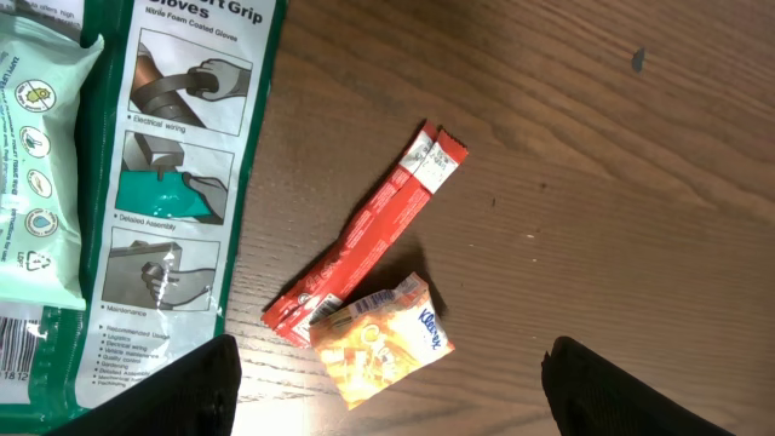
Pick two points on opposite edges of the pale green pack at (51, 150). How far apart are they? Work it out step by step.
Physical size ≈ 12.3 cm
Endpoints: (51, 30), (51, 305)
Apparent size = 305 − 30 = 275 px
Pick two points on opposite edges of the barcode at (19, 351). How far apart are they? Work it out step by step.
Physical size ≈ 2.6 cm
Endpoints: (19, 320), (19, 371)
Apparent size = 371 − 320 = 51 px
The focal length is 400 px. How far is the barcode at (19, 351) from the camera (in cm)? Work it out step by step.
Distance from the camera = focal length × physical size / apparent size = 400 × 2.6 / 51 = 20.4 cm
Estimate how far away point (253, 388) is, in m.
0.238
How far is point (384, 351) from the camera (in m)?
0.215
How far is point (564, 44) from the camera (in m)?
0.252
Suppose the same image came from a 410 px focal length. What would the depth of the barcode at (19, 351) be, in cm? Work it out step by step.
Distance from the camera = focal length × physical size / apparent size = 410 × 2.6 / 51 = 20.9 cm
